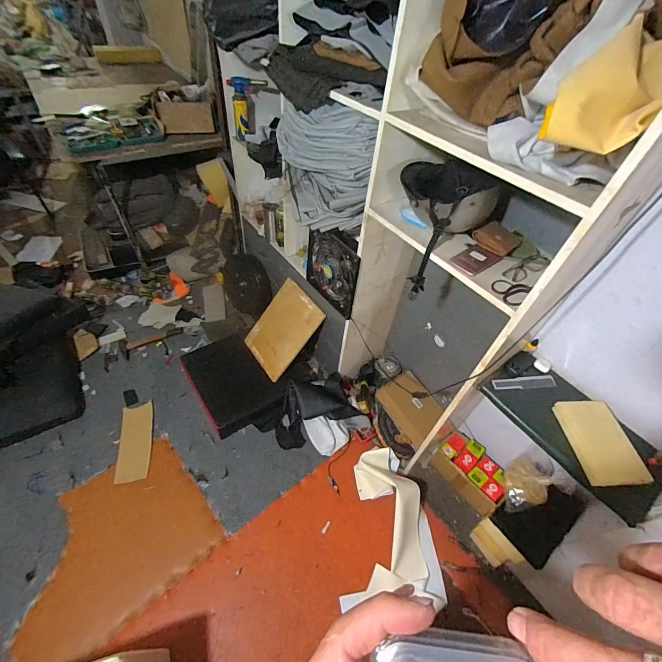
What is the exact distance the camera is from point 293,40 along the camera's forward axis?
0.931 meters

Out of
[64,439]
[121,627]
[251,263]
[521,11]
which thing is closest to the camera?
[521,11]

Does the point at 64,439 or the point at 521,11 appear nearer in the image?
the point at 521,11

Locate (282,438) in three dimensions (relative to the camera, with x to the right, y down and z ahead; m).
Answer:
(-0.208, 0.462, 1.417)

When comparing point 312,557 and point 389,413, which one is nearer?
point 312,557

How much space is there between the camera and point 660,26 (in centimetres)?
49.7

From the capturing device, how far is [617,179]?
0.491 m

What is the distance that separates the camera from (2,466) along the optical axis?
121.7 cm

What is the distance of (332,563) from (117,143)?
6.746 feet

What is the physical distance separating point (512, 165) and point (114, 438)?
5.351 ft

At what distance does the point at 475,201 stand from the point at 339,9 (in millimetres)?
590

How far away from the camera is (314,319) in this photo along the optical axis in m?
1.438

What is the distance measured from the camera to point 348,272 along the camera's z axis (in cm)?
114.9

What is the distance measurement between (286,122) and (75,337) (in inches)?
57.91

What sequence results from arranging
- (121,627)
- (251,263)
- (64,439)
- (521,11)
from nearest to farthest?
(521,11) < (121,627) < (64,439) < (251,263)

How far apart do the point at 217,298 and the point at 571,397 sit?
66.42 inches

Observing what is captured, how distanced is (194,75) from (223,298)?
4.354 ft

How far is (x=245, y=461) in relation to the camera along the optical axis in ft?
4.413

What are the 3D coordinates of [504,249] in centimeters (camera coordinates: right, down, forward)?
(41.9, -19.6, 79.3)

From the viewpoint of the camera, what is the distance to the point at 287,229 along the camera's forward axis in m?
1.418

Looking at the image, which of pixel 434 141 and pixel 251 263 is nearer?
pixel 434 141

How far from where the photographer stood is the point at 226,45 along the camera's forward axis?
1051 mm

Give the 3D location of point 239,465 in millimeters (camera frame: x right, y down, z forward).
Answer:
(-374, 548, 1340)
